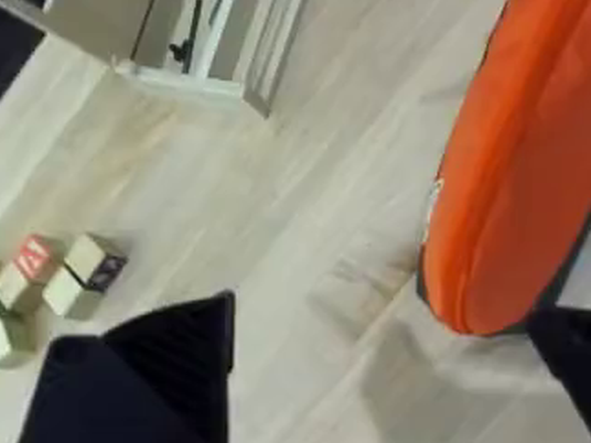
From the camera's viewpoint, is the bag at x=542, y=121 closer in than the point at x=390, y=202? yep
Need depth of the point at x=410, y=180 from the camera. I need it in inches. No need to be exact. Roughly 18 inches from the viewpoint.
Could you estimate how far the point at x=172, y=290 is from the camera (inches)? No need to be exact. I'd estimate 20 inches.
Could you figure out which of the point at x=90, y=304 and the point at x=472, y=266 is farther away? That would be the point at x=90, y=304.
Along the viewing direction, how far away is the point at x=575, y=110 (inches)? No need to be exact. Roughly 14 inches from the viewpoint.
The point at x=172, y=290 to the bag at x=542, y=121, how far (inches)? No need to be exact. approx 11 inches
